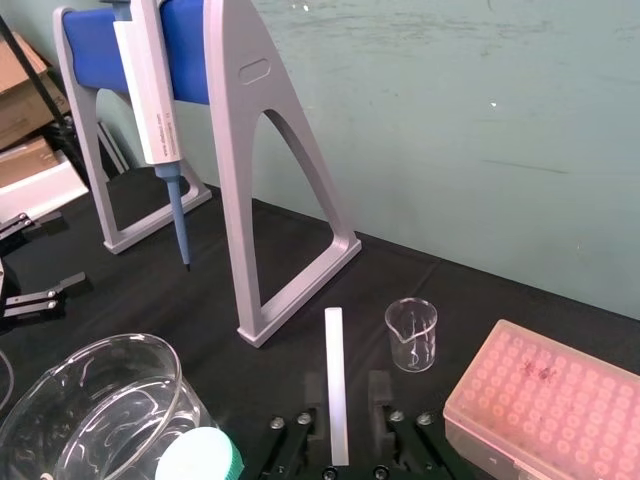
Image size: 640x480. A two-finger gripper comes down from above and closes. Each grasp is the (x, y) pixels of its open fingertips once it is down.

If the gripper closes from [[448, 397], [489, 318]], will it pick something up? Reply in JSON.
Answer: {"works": false, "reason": "misses"}

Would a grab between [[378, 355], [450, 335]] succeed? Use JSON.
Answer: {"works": true}

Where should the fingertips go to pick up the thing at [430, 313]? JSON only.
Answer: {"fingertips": [[374, 341], [451, 341]]}

